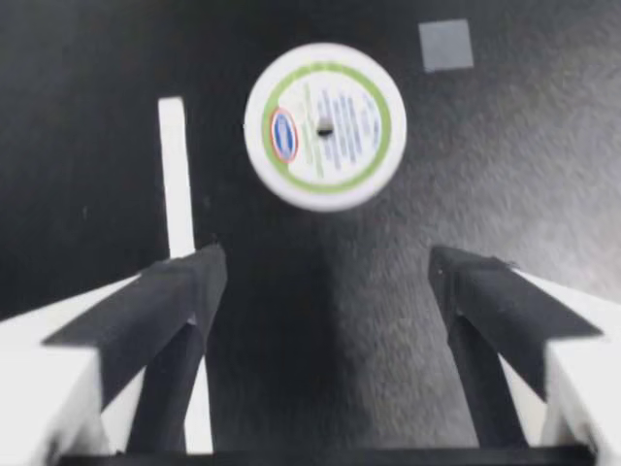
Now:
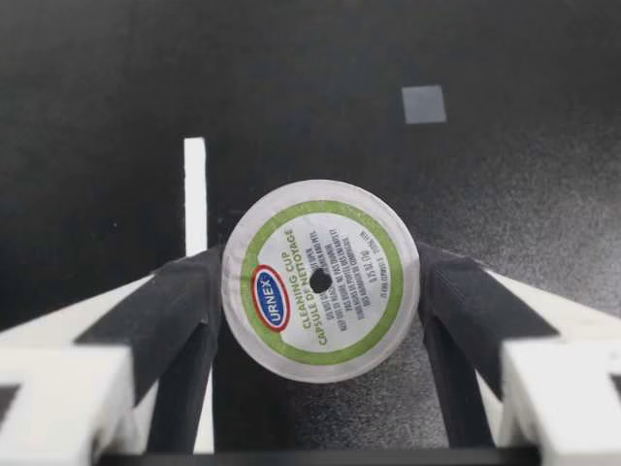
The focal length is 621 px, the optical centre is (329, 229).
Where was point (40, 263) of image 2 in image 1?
[4, 259]
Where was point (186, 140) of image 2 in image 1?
[161, 101]
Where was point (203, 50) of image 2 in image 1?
out of view
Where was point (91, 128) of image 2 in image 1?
[47, 92]
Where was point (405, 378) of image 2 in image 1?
[425, 378]
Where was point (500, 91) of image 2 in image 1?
[540, 24]
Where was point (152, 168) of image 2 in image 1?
[123, 139]
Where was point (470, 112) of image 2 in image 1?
[502, 52]
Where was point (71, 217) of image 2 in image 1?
[34, 203]
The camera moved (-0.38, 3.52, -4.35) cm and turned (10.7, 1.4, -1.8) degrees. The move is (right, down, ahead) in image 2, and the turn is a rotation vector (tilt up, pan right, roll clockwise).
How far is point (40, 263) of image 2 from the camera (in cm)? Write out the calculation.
Same point in image 1: (4, 259)
Lens distortion: small
Corrected for the turn = (4, 259) rotated by (-10.7, -1.4, 1.8) degrees = (-27, 368)
Shift in y = 368 − 263 = 105 px
Pixels from centre = 368 − 229 = 139 px
Depth = (focal length × move down − pixels from centre × move ahead) ÷ shift = (621 × 3.52 − 139 × (-4.35)) ÷ 105 = (2185.92 − (-604.65)) ÷ 105 = 2790.57 ÷ 105 = 26.6 cm
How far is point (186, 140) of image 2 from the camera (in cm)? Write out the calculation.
Same point in image 1: (161, 101)
Lens distortion: small
Corrected for the turn = (161, 101) rotated by (-10.7, -1.4, 1.8) degrees = (151, 213)
Shift in y = 213 − 140 = 73 px
Pixels from centre = 213 − 229 = -16 px
Depth = (focal length × move down − pixels from centre × move ahead) ÷ shift = (621 × 3.52 − (-16) × (-4.35)) ÷ 73 = (2185.92 − 69.6) ÷ 73 = 2116.32 ÷ 73 = 29.0 cm
